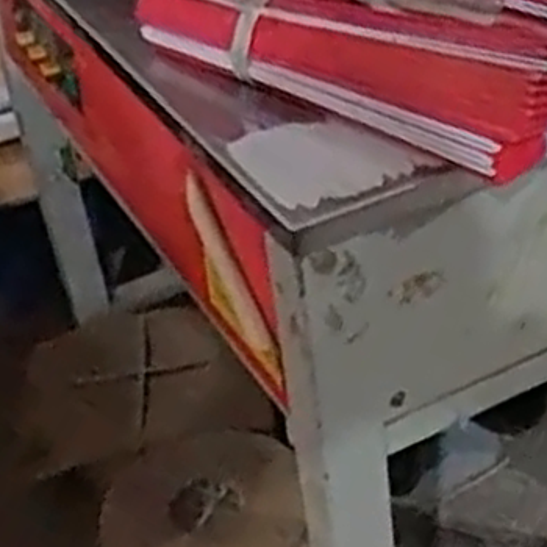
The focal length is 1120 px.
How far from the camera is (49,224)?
164.5 centimetres

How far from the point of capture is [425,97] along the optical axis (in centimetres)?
67.0

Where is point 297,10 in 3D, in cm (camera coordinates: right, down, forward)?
(1.7, -17.6, 75.5)

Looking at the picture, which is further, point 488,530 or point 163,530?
point 488,530

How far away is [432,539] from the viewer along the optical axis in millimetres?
1452

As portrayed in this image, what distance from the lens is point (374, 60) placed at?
0.711m

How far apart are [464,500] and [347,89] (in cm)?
87.2

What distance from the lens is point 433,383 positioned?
2.607 feet

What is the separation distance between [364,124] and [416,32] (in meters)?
0.066

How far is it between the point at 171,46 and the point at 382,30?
0.198m

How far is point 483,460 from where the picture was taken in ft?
4.801

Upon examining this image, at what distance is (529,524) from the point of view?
4.647 ft

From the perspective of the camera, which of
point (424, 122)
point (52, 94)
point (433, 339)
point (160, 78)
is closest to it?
point (424, 122)

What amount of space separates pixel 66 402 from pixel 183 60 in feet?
2.657

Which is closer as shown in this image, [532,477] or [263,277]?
[263,277]

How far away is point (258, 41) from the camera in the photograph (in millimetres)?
768

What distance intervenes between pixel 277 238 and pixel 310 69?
0.452ft

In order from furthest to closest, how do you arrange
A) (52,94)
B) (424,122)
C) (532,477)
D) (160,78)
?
(532,477) → (52,94) → (160,78) → (424,122)

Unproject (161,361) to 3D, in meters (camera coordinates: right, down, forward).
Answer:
(-0.154, 0.123, 1.572)

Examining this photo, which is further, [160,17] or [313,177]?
[160,17]

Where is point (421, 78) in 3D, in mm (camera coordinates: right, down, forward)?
(90, -119, 682)

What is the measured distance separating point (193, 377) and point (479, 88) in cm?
84.5

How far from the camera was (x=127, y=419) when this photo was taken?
1.454m
